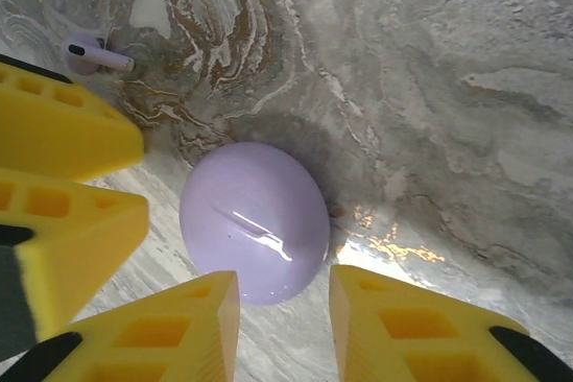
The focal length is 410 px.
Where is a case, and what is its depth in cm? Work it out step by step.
Position in the image: (255, 219)
Opposite edges: (191, 173), (319, 268)
Size in the image = sqrt((319 - 191)^2 + (268 - 173)^2) = 159 px
True size ≈ 4.5 cm
Depth = focal length * true size / size in the image = 410 * 4.5 / 159 = 11.6 cm
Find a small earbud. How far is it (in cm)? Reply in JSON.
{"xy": [95, 54], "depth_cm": 15.2}
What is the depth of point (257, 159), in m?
0.112
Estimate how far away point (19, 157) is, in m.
0.132
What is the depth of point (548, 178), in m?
0.093
